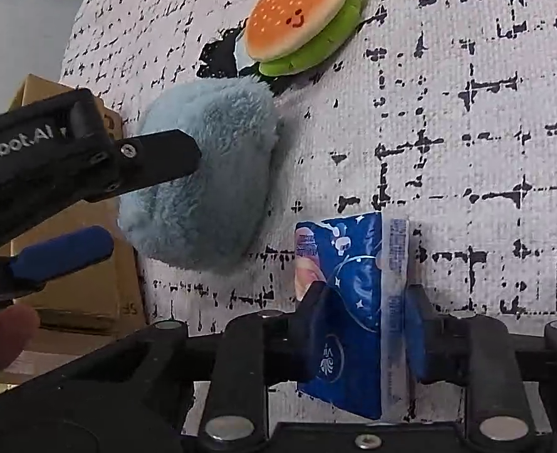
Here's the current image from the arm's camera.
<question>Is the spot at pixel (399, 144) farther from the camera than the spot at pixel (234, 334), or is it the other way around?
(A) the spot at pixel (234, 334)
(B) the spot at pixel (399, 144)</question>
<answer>(B) the spot at pixel (399, 144)</answer>
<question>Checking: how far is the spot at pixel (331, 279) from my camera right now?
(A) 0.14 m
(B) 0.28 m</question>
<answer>(A) 0.14 m</answer>
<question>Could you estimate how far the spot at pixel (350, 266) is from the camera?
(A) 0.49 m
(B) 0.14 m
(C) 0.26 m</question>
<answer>(B) 0.14 m</answer>
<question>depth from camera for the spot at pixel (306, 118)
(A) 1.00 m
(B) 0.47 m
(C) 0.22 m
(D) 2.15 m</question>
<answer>(C) 0.22 m</answer>
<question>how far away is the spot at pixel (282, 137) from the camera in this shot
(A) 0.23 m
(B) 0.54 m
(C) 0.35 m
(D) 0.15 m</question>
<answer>(A) 0.23 m</answer>
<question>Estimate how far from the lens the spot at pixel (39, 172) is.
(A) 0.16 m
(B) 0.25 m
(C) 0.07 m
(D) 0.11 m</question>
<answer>(D) 0.11 m</answer>
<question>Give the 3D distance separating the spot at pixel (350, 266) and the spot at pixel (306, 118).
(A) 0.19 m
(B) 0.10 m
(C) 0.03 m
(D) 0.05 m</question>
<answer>(B) 0.10 m</answer>
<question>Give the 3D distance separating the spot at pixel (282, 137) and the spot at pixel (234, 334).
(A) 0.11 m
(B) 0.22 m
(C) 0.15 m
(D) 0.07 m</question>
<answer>(C) 0.15 m</answer>
